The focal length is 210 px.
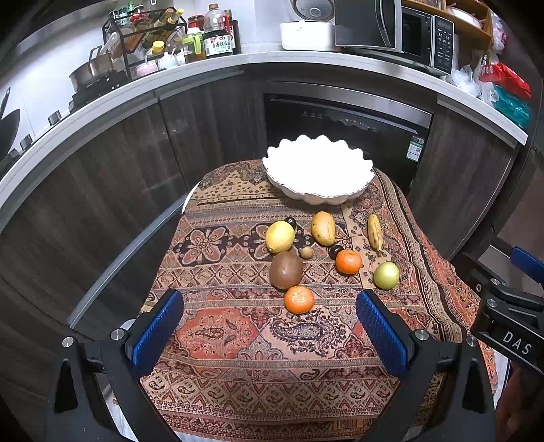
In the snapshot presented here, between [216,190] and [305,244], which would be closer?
[305,244]

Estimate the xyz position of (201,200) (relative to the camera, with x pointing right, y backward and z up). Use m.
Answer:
(-0.177, -0.525, 0.082)

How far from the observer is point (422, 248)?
0.370 m

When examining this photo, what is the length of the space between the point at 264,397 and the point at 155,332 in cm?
25.2

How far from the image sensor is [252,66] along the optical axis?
0.589 meters

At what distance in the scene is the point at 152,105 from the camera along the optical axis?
15.58 inches

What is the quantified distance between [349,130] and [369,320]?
674 millimetres

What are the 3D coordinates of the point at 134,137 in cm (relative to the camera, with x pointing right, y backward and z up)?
(-32.9, -39.8, 22.9)

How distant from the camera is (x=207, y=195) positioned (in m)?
0.536

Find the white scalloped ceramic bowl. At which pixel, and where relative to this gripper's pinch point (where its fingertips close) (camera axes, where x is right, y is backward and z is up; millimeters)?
[318,169], offset (141, -445, 212)

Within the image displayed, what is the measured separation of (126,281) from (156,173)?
33.9 cm

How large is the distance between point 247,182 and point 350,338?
454mm

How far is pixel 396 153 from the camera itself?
21.91 inches

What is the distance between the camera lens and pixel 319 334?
0.290 m

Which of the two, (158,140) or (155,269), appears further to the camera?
(155,269)

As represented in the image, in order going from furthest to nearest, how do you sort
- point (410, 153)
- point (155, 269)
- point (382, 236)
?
point (155, 269)
point (410, 153)
point (382, 236)

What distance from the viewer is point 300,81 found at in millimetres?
561

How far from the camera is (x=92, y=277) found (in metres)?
0.411

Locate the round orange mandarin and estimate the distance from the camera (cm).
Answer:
(298, 299), 30.2 cm
